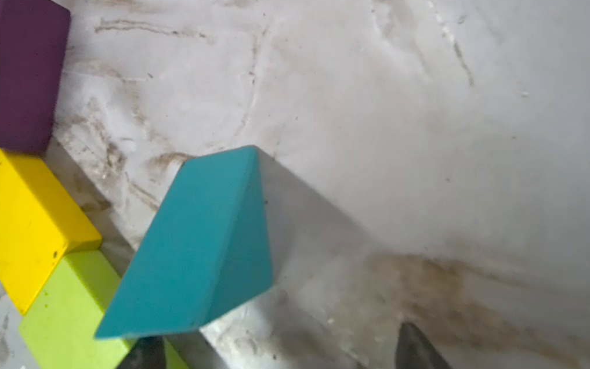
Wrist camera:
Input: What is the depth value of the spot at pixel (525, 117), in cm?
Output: 10.0 cm.
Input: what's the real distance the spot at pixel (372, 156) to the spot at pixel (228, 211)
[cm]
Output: 4.3 cm.
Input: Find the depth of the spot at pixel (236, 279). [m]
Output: 0.099 m.
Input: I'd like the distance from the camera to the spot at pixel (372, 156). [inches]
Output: 4.4 in.
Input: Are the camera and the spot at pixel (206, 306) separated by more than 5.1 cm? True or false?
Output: True.
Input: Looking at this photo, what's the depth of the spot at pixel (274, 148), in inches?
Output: 4.8 in.
